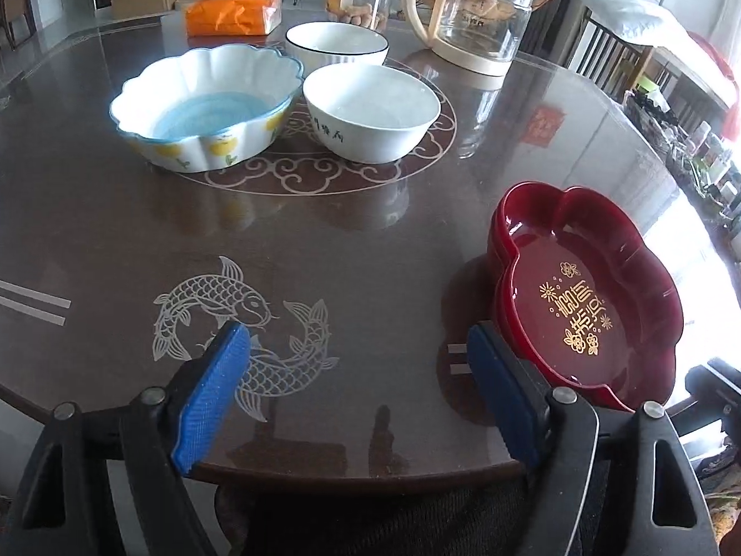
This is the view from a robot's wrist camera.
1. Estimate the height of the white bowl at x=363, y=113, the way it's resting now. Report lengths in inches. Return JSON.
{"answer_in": 2.2}
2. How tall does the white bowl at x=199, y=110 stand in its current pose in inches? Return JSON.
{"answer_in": 2.1}
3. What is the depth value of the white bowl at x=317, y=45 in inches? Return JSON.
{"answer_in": 14.2}
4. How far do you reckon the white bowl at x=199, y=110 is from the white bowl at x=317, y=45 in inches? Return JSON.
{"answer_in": 6.4}
